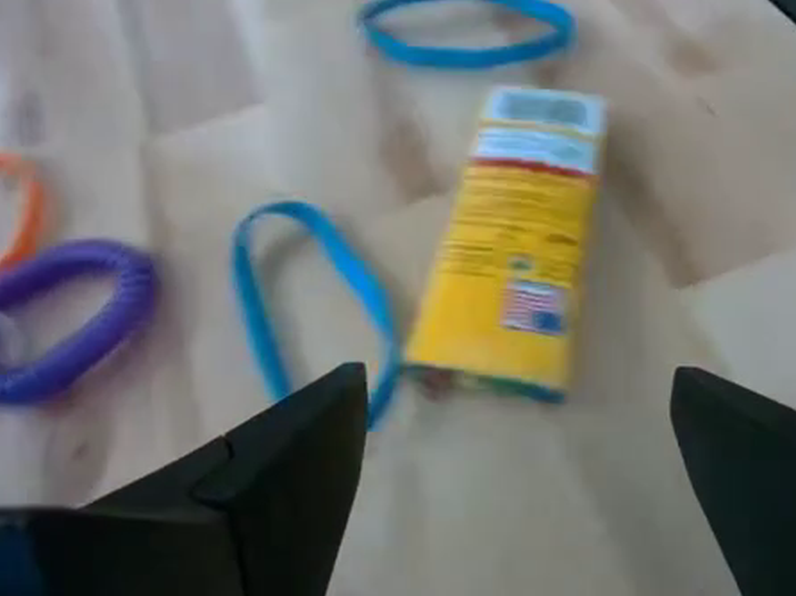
The gripper, to aim squarely at the yellow box at x=507, y=243, must move in the image up.
The purple coil at x=47, y=323 sits 13.6 cm from the gripper's fingertips.
Along where the gripper points, the separation between its tips and the yellow box at x=507, y=243 is 4.4 cm.
